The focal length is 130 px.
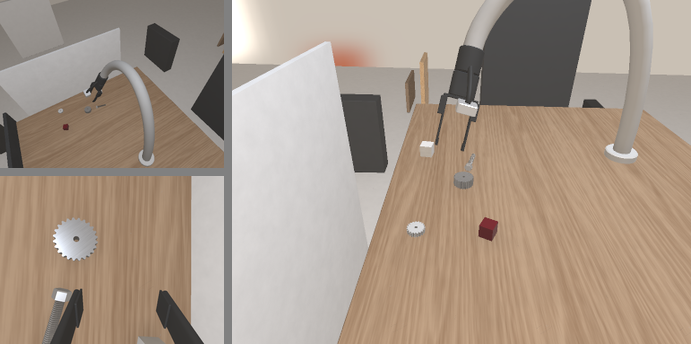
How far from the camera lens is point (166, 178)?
21.1 centimetres

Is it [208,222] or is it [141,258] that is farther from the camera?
[208,222]

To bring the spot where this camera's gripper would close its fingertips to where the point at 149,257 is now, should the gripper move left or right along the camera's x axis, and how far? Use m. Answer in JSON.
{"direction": "right", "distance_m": 0.050}

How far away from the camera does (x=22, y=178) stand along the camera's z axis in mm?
158

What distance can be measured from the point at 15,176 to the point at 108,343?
240 millimetres

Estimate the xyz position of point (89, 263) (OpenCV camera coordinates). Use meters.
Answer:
(-0.029, 0.004, 0.175)

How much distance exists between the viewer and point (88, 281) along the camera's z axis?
174mm

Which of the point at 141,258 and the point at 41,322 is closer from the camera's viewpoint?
the point at 41,322

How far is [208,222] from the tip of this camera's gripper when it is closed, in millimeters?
574

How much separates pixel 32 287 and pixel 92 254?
82 millimetres

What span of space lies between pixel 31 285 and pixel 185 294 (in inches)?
8.72

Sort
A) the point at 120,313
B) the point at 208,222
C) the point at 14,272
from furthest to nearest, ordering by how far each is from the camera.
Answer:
the point at 208,222, the point at 120,313, the point at 14,272

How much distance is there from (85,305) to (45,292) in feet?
0.170

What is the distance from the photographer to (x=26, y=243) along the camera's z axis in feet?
0.515

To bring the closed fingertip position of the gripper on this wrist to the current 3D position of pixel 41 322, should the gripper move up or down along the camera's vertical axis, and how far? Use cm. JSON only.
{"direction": "down", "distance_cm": 4.2}

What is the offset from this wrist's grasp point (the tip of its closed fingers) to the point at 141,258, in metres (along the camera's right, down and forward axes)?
(0.036, -0.035, 0.084)

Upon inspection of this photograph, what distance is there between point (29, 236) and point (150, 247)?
0.164 m

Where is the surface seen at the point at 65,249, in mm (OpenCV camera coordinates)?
(-52, -12, 148)

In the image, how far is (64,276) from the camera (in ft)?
0.547

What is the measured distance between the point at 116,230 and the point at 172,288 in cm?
12.6

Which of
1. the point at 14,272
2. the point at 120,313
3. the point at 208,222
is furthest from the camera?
the point at 208,222

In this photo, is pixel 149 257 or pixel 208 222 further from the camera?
pixel 208 222

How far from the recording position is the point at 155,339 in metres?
0.187

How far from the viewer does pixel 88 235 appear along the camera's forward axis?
155 mm

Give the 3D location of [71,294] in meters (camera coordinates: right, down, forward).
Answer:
(-0.049, 0.041, 0.157)

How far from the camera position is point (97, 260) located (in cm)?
17.8

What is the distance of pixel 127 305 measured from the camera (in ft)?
0.614
